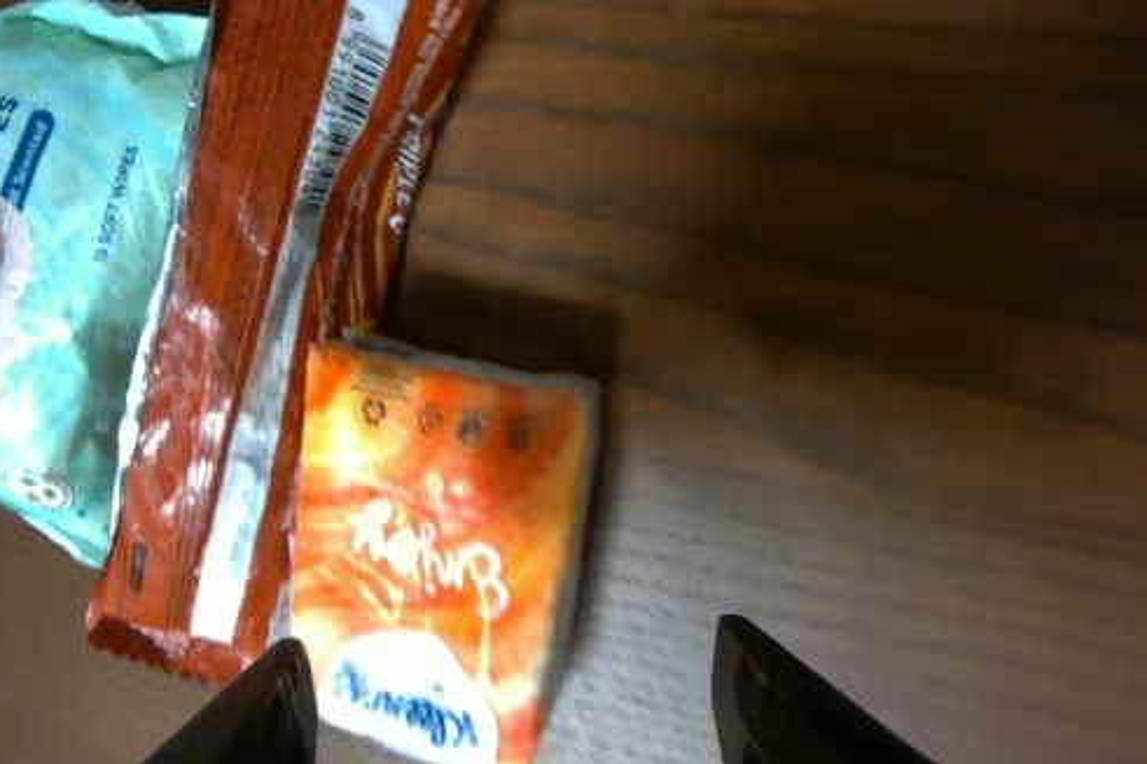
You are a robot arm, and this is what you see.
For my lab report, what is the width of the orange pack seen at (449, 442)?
around 5.2 centimeters
